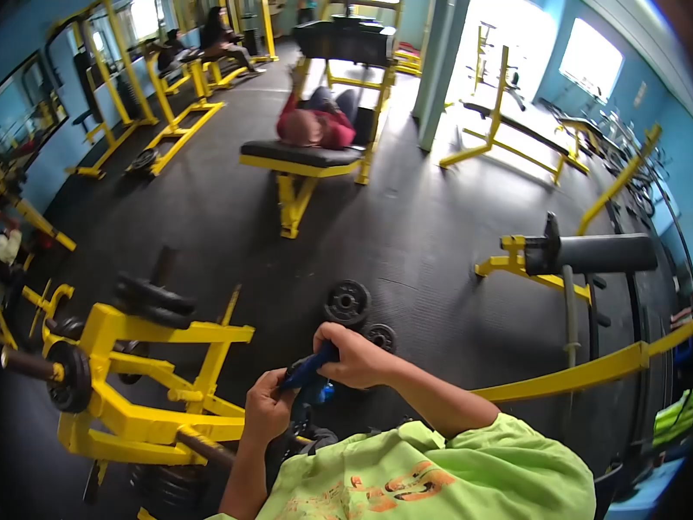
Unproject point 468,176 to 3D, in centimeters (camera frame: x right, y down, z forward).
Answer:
(102.9, -69.4, 199.0)

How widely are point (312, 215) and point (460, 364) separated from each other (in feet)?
4.36

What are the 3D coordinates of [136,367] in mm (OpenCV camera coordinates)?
(-857, 449, 784)

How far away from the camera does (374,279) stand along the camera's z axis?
1.52m

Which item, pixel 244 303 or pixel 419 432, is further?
pixel 244 303

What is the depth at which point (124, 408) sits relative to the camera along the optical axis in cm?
30.2

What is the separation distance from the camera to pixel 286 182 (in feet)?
4.29

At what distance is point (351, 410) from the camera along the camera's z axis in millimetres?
1831

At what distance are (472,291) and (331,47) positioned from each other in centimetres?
229.6

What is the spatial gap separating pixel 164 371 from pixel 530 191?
2911mm

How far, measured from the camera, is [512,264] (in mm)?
1400

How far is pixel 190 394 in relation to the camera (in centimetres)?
78.9

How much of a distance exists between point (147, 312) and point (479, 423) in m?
0.68

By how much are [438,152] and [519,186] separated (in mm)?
801

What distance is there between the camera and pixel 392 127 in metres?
2.30

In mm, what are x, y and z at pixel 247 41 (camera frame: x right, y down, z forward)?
(-1273, -3032, 2570)

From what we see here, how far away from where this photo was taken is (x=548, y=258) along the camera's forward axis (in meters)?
1.16

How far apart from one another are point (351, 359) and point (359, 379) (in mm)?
29

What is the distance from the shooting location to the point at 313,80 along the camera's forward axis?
5.811 ft

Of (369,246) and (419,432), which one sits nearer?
(419,432)

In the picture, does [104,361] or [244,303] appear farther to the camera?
[244,303]
